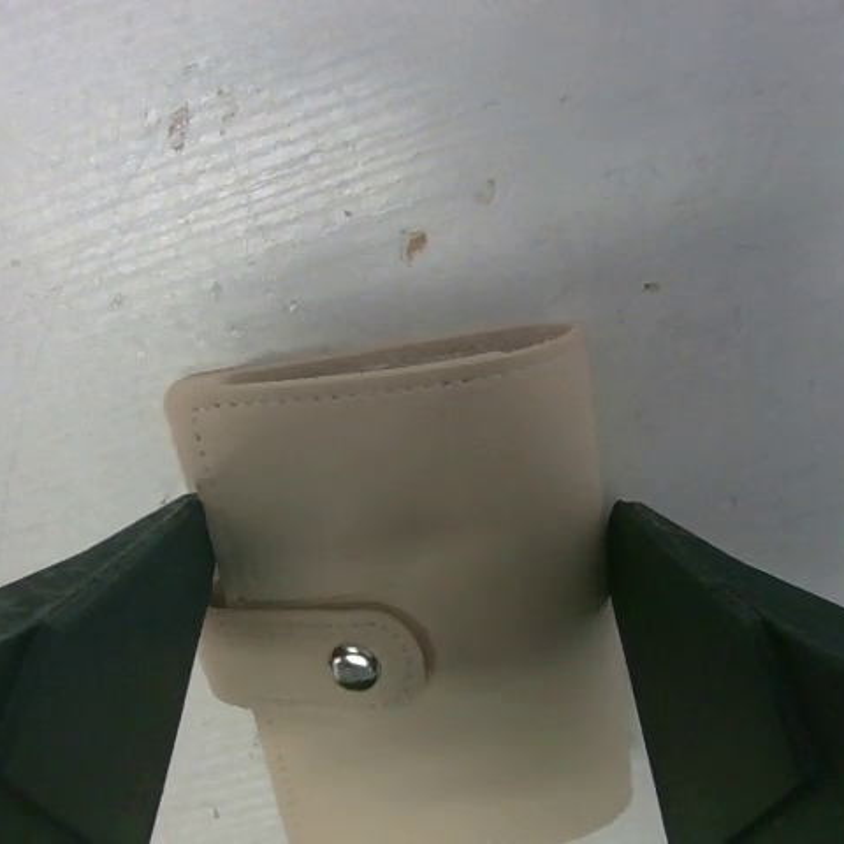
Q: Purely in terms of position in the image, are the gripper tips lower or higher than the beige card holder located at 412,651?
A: higher
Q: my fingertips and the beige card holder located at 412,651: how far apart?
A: 27 millimetres
